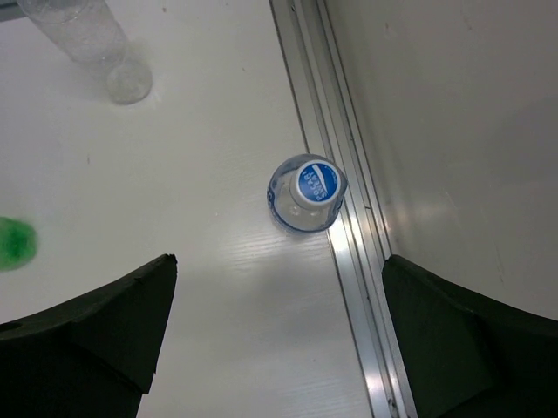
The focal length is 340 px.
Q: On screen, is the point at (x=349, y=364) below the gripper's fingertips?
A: yes
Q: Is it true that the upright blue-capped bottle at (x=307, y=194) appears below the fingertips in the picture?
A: no
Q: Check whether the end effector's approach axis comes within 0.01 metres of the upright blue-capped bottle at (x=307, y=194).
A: no
